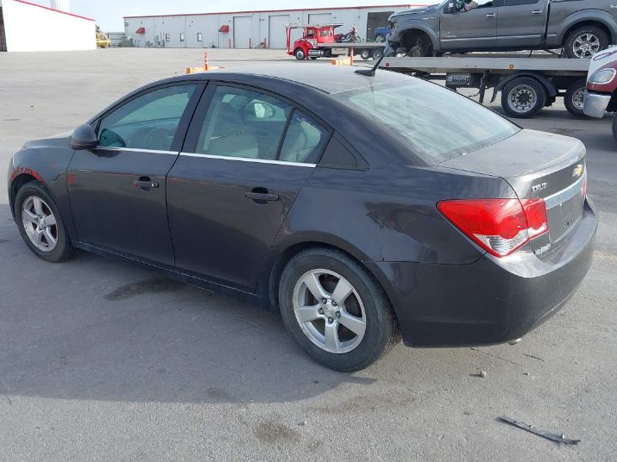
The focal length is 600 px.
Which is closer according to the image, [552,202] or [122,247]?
[552,202]

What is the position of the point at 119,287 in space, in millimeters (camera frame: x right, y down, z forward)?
(-1435, 429, 4537)

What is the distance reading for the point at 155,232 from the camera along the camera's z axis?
4031 mm

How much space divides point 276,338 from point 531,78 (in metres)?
10.7

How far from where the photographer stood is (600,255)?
5051 millimetres

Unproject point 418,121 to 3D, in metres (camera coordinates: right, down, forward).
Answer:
(0.64, -0.64, 3.52)

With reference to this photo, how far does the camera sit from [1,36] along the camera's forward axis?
176ft

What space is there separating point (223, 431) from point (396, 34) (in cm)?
1472

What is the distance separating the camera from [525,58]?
1242 cm

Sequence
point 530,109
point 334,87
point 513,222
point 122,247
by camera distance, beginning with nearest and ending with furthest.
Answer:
1. point 513,222
2. point 334,87
3. point 122,247
4. point 530,109

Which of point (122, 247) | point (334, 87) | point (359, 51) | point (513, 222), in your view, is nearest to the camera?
point (513, 222)

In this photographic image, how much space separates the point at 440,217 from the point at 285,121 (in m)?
1.15

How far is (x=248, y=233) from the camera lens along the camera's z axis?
11.5 feet

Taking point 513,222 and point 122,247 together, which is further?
point 122,247

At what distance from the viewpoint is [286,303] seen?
136 inches

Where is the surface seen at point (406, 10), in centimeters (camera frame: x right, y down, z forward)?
(260, -588, 1606)

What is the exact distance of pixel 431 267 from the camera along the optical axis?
2.89 meters

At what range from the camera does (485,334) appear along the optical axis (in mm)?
2955

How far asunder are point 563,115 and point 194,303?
11726mm

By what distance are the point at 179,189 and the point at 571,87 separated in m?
11.1

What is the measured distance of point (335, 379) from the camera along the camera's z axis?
10.9 ft

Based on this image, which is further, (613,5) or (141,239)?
(613,5)

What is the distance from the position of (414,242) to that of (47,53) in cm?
5518
